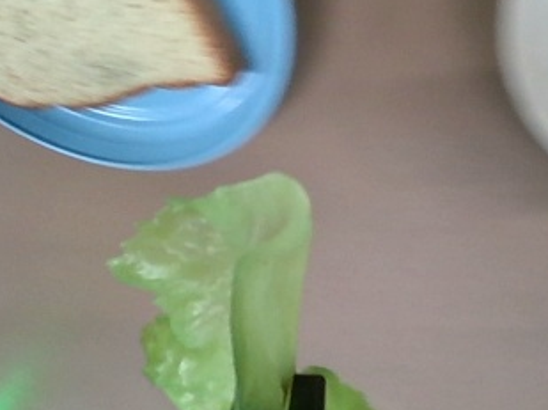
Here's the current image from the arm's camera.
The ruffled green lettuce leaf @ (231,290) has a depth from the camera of 14.4 centimetres.
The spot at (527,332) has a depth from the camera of 44.5 centimetres.
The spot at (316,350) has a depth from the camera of 53.0 centimetres.
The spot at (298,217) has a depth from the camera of 13.8 centimetres.
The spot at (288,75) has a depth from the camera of 34.4 centimetres.
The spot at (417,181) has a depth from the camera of 37.1 centimetres.
